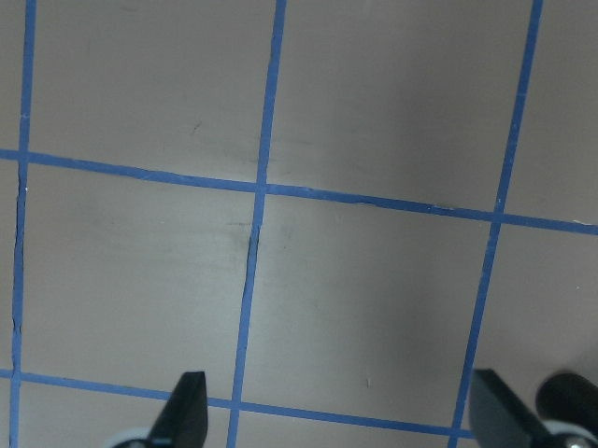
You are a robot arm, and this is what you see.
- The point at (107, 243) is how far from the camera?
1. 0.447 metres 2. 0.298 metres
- 1
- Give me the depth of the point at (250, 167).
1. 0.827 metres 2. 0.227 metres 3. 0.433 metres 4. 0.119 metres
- 3
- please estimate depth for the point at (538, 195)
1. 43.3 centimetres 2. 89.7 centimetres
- 1
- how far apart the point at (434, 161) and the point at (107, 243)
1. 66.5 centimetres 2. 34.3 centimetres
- 2
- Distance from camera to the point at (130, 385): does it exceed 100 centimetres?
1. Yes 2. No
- 2
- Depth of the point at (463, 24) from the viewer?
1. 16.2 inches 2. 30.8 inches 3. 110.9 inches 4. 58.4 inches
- 1
